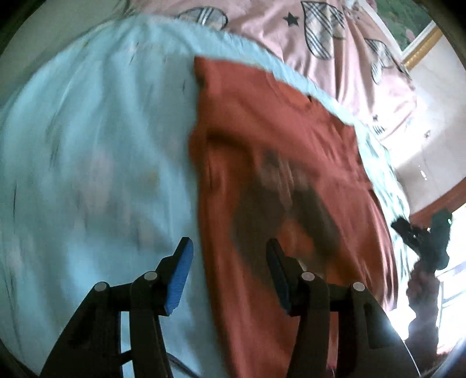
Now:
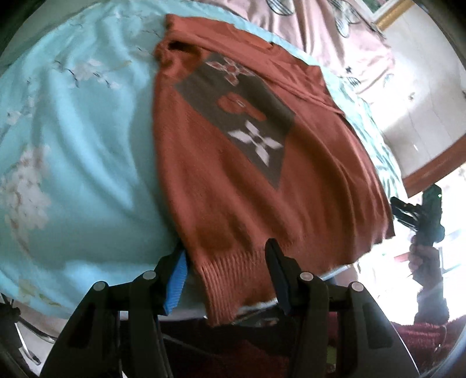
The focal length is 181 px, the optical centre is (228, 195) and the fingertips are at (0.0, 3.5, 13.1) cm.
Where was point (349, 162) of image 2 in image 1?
[372, 258]
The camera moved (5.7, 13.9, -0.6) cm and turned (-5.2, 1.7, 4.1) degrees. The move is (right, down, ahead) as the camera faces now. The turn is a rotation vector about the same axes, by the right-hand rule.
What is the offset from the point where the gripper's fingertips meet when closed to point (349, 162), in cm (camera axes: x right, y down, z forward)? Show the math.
Same point in image 1: (372, 258)
Lens distortion: too large to triangulate
Depth by eye ≈ 24.6 cm
Right of the camera ≈ 20.0 cm
Down from the camera ≈ -5.6 cm
From the fingertips = (right, down, depth) - fingertips = (20.0, -5.6, 24.6) - (0.0, 3.5, 13.1) = (20.0, -9.1, 11.5) cm
Is that point where the fingertips would close? no
